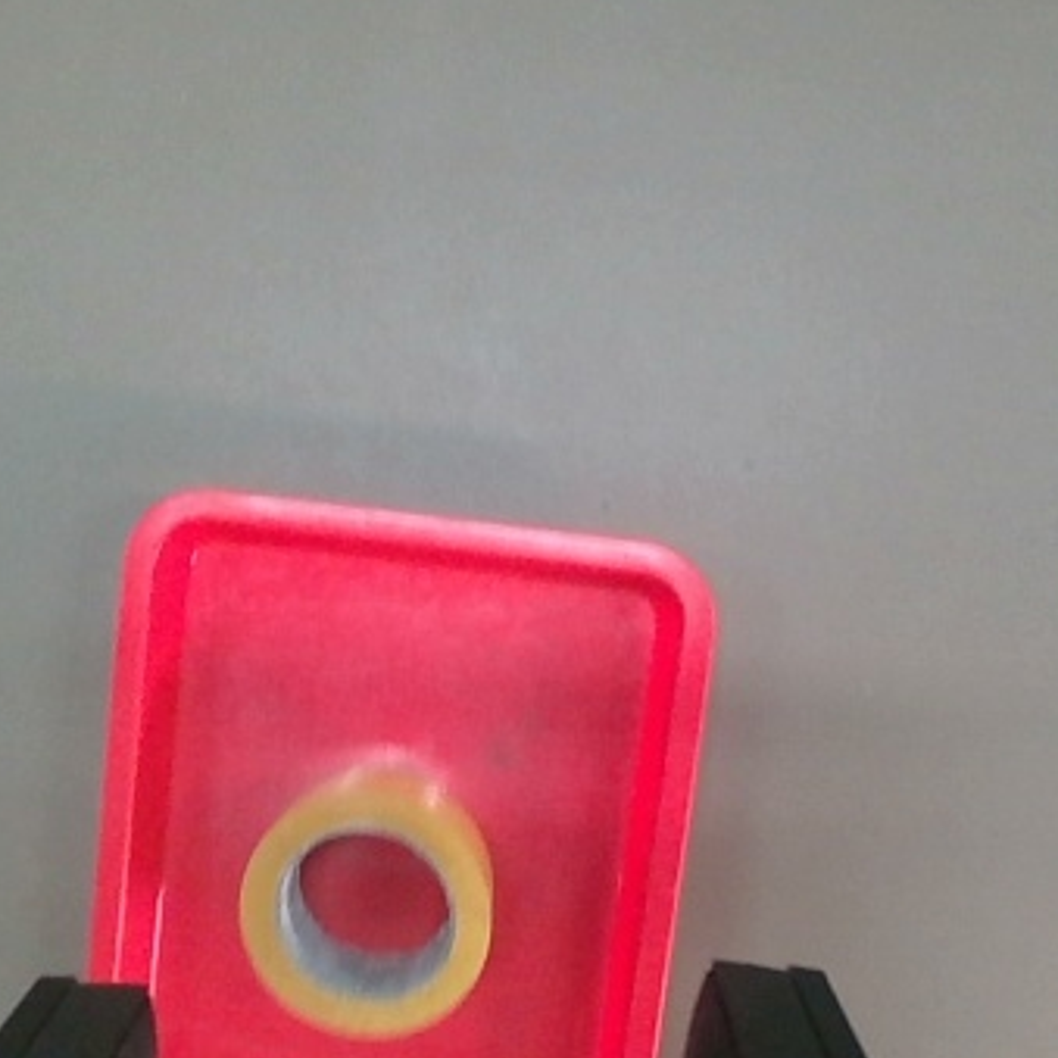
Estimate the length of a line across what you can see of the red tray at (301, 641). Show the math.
Physical span: about 26.2 cm
Opposite edges: (105, 831), (675, 902)
Span in the image = sqrt((675 - 105)^2 + (902 - 831)^2) = 574 px
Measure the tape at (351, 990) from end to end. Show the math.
Physical span: about 12.0 cm
Opposite edges: (366, 769), (366, 1037)
Span in the image = 1037 - 769 = 268 px
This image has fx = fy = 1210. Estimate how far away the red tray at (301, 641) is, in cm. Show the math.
Distance = focal length * physical span / span in the image = 1210 * 26.2 / 574 = 55.2 cm
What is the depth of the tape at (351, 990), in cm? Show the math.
Distance = focal length * physical span / span in the image = 1210 * 12.0 / 268 = 54.2 cm
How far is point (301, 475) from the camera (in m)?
0.560
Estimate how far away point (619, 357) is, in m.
0.553
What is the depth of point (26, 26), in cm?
54.1
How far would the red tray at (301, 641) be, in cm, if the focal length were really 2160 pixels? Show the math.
Distance = focal length * physical span / span in the image = 2160 * 26.2 / 574 = 98.6 cm
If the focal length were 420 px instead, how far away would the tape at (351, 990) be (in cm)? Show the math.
Distance = focal length * physical span / span in the image = 420 * 12.0 / 268 = 18.8 cm
